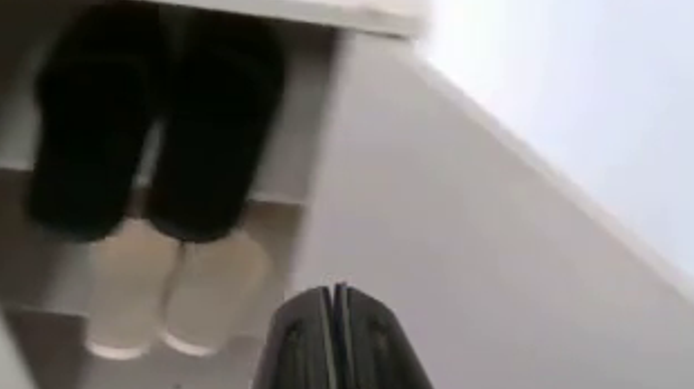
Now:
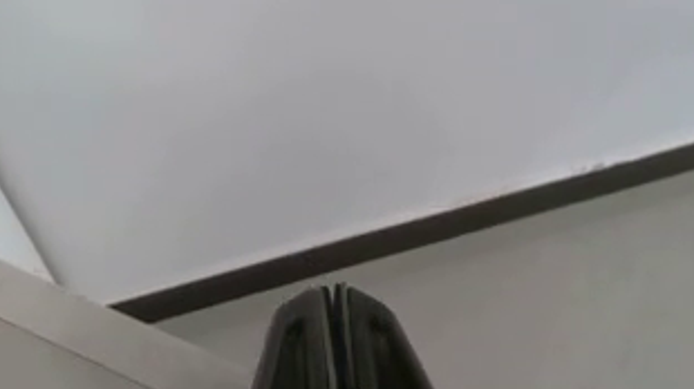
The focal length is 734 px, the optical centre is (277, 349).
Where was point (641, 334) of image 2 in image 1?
out of view
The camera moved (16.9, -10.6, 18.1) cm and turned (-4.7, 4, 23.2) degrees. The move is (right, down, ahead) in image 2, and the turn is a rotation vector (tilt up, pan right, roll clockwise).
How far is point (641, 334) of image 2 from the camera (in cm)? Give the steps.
In image 1: out of view, so can't triangulate
Estimated depth: about 104.4 cm
